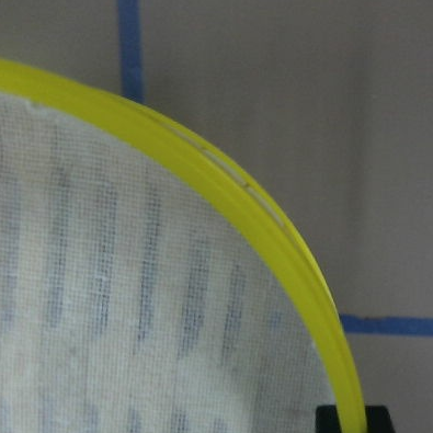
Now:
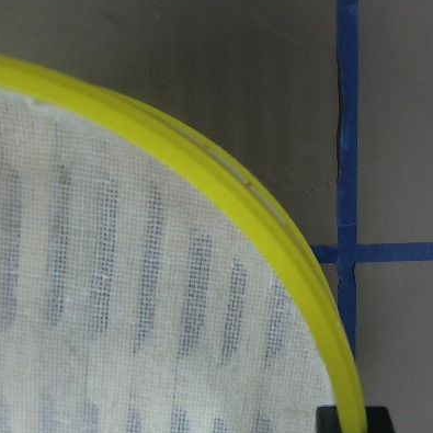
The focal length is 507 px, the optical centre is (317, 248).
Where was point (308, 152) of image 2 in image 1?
hidden
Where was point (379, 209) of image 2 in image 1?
hidden
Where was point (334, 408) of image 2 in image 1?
moved
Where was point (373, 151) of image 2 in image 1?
hidden
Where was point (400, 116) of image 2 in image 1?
hidden
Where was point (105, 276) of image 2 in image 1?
moved
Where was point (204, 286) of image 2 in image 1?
moved
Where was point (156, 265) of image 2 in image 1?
moved
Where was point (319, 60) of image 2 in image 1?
hidden
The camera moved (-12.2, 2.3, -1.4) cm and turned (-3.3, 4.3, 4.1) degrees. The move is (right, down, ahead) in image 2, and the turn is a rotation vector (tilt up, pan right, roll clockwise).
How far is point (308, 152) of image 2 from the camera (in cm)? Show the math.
Same point in image 1: hidden, so can't triangulate
Estimated depth ≈ 25.1 cm
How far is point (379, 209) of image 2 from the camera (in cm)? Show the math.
Same point in image 1: hidden, so can't triangulate
Estimated depth ≈ 26.0 cm
